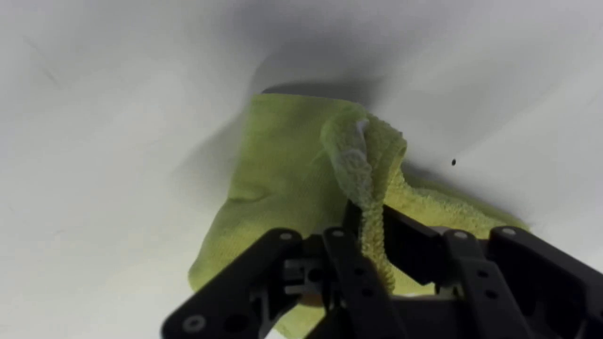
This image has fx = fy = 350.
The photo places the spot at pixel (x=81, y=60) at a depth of 213 mm.
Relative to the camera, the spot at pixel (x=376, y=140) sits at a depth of 163 mm.
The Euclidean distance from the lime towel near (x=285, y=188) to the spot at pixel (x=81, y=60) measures 150 mm.
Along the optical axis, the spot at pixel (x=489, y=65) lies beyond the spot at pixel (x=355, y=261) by 113 mm.
